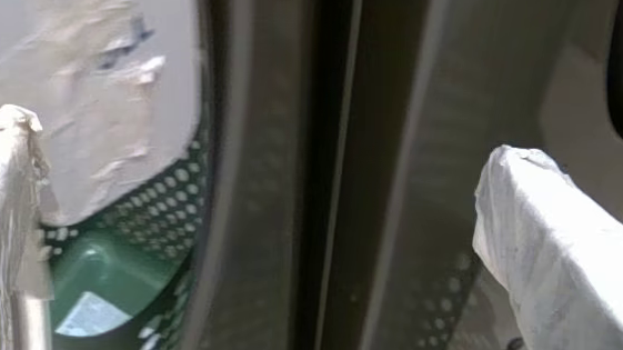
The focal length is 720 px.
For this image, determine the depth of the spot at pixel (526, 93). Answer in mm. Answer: About 344 mm.
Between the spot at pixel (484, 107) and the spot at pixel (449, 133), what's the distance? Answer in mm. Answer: It's about 19 mm.
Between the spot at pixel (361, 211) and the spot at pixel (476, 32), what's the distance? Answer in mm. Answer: Best guess: 95 mm.
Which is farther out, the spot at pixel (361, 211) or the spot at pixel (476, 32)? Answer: The spot at pixel (361, 211) lies farther out.
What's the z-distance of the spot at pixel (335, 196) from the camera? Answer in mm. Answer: 330 mm.
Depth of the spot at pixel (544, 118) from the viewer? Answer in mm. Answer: 371 mm, roughly.
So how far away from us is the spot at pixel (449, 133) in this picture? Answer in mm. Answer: 327 mm.
